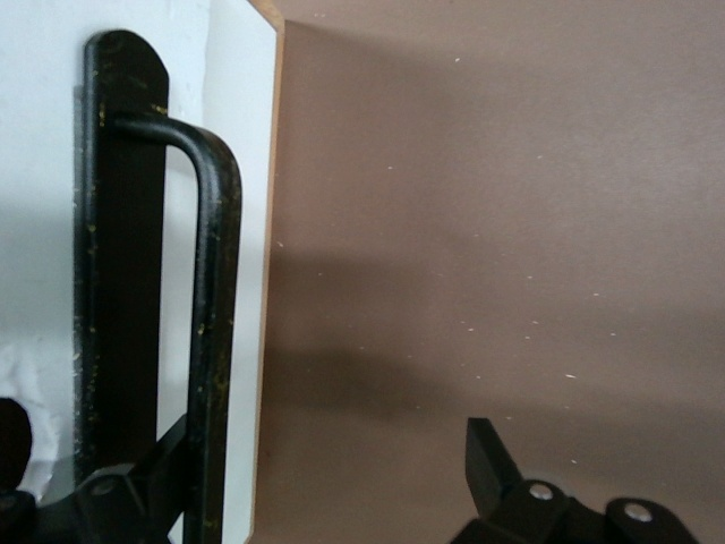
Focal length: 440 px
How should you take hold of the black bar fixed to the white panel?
Close your fingers firmly around the bar.
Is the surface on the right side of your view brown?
Yes, the surface on the right is brown.
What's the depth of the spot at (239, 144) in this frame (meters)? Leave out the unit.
0.227
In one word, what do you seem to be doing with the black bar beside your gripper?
Grasping
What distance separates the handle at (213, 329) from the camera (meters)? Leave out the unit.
0.120
